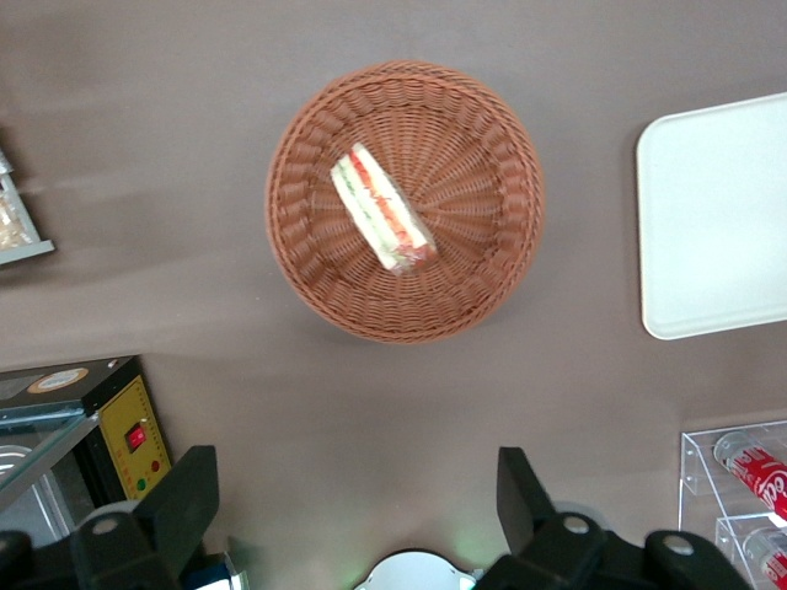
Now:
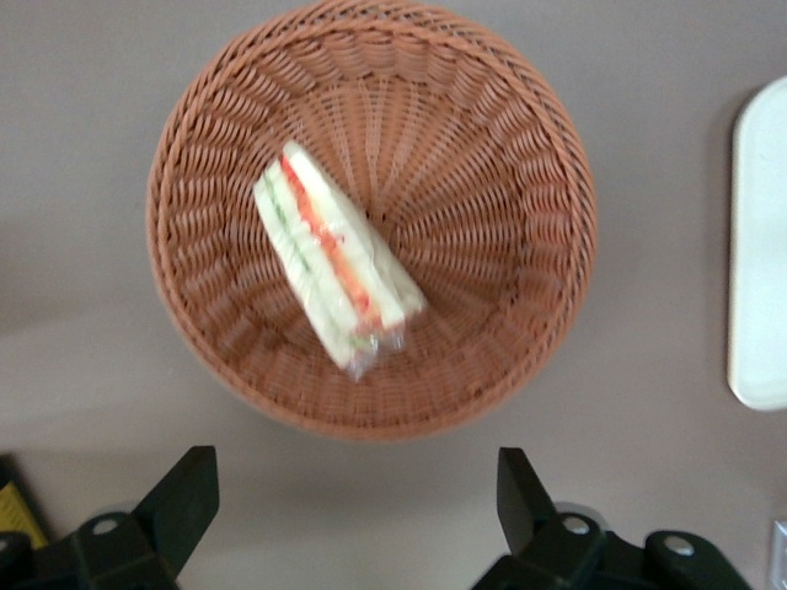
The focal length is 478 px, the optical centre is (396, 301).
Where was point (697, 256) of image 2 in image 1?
[618, 230]
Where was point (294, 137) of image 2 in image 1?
[358, 140]
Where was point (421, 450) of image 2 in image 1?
[428, 364]
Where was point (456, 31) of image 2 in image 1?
[461, 82]
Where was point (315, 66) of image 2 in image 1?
[375, 98]
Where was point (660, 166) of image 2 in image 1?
[591, 169]
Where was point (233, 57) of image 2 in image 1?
[330, 91]
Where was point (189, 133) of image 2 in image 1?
[299, 135]
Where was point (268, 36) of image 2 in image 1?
[352, 80]
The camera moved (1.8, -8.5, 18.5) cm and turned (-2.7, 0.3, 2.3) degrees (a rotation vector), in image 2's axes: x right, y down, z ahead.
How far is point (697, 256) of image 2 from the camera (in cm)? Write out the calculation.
Match in image 1: (618, 230)
Lens distortion: small
Corrected for the turn = (618, 230) rotated by (2.7, -0.3, -2.3) degrees = (613, 198)
Disparity in x = 613 − 697 = -84 px
Pixels from centre = 613 − 396 = 217 px
Depth = (focal length × move right − pixels from centre × move ahead) ÷ disparity = (478 × 1.8 − 217 × 18.5) ÷ (-84) = (860.4 − 4014.5) ÷ (-84) = -3154.1 ÷ (-84) = 37.5 cm
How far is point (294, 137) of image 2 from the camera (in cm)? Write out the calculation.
Match in image 1: (358, 140)
Lens distortion: small
Corrected for the turn = (358, 140) rotated by (2.7, -0.3, -2.3) degrees = (348, 116)
Disparity in x = 348 − 294 = 54 px
Pixels from centre = 348 − 396 = -48 px
Depth = (focal length × move right − pixels from centre × move ahead) ÷ disparity = (478 × 1.8 − (-48) × 18.5) ÷ 54 = (860.4 − (-888)) ÷ 54 = 1748.4 ÷ 54 = 32.4 cm
